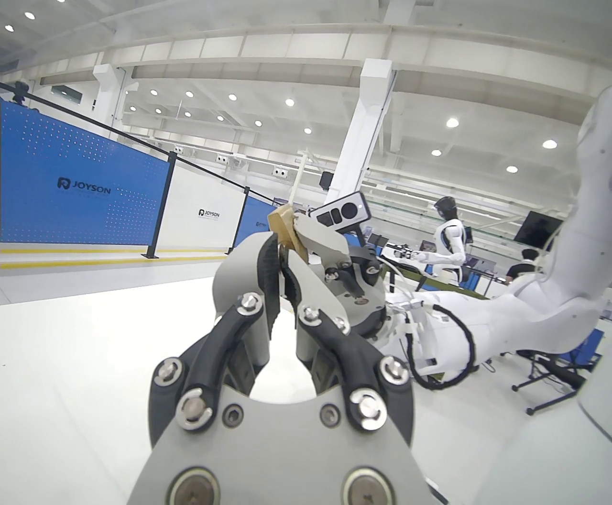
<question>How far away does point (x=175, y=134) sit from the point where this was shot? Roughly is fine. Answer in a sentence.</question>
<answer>Along the camera's viewing axis, point (x=175, y=134) is 24ft out.</answer>
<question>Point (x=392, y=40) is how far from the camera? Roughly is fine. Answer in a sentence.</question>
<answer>The z-distance from the camera to point (x=392, y=40) is 12ft.</answer>
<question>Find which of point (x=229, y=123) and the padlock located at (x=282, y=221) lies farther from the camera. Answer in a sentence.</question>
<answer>Given point (x=229, y=123) and the padlock located at (x=282, y=221), the farther one from the lens is point (x=229, y=123).</answer>
